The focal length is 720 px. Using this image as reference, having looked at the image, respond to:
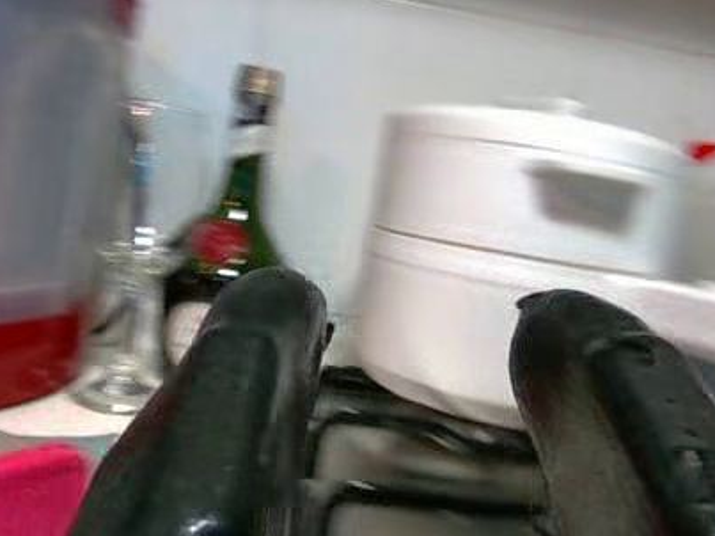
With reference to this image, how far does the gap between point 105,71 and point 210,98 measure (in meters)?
0.14

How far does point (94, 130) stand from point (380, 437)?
26.2 cm

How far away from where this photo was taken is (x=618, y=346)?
2.98 inches

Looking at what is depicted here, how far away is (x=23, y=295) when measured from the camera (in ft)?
1.38

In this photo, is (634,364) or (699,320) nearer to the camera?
(634,364)

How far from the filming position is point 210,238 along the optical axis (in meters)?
0.49

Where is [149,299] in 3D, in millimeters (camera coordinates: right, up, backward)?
(-138, -21, -477)

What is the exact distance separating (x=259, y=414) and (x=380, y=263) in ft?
1.18

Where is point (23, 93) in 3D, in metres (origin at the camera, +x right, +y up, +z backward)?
(-0.188, 0.099, -0.400)

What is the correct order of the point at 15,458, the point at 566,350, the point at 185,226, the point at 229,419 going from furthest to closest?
the point at 185,226 > the point at 15,458 > the point at 566,350 > the point at 229,419

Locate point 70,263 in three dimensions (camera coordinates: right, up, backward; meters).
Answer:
(-0.182, 0.003, -0.454)

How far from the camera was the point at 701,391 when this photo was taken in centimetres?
7.0

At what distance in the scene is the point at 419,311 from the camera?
0.40m

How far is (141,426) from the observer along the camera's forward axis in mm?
64

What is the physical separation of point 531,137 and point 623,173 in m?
0.05

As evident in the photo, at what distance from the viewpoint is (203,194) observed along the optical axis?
518mm

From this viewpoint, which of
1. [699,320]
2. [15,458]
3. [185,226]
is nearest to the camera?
[15,458]

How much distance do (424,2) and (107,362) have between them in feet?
1.27

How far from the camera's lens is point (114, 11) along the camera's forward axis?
1.462ft

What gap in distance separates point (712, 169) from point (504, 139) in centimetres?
26.3

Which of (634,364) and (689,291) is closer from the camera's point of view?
(634,364)

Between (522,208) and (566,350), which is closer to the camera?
(566,350)

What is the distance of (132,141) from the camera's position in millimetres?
496
